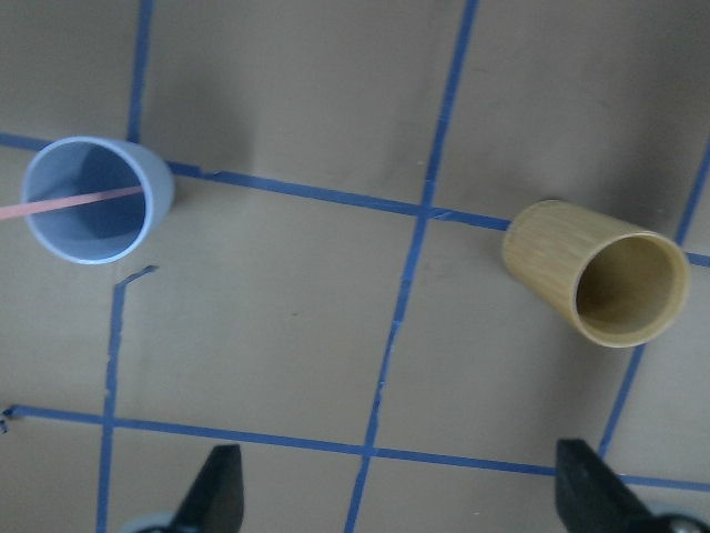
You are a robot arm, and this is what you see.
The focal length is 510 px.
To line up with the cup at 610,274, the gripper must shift right.
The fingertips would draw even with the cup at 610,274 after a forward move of 10.3 inches.
